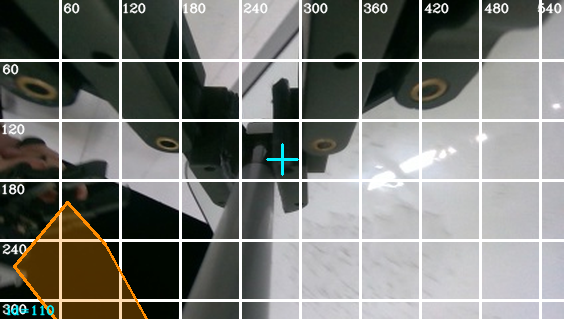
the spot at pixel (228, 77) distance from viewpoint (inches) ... 11
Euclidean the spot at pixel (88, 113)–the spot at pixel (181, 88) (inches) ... 15
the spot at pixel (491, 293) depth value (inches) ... 7
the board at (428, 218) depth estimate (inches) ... 7
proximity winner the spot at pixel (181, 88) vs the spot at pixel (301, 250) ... spot at pixel (181, 88)
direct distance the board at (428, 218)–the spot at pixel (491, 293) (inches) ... 2
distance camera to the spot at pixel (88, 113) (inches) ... 15
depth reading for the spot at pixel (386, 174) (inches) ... 8
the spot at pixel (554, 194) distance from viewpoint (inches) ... 5
